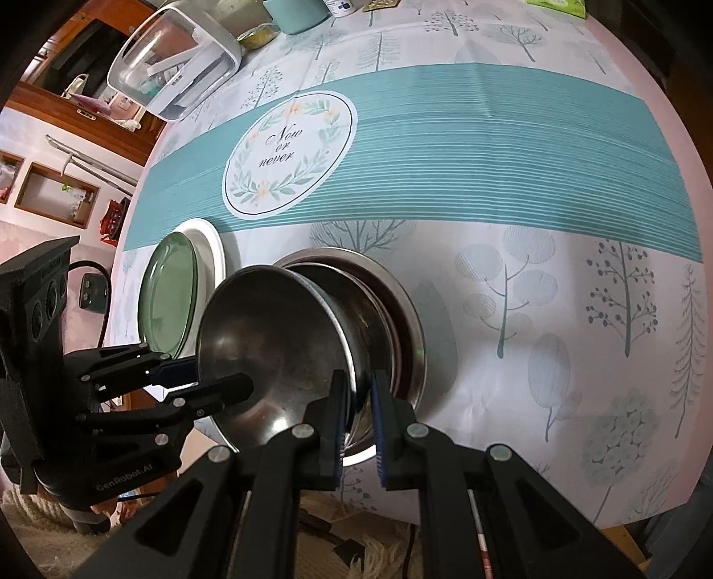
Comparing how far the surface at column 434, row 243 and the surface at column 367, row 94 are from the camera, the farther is the surface at column 367, row 94.
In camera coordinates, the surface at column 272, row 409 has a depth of 15.4 cm.
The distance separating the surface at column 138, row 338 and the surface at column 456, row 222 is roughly 52.4 cm.
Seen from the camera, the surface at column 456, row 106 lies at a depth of 21.0 cm.
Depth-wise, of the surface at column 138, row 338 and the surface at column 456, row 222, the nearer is the surface at column 456, row 222.
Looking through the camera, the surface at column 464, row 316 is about 19.0 cm away.
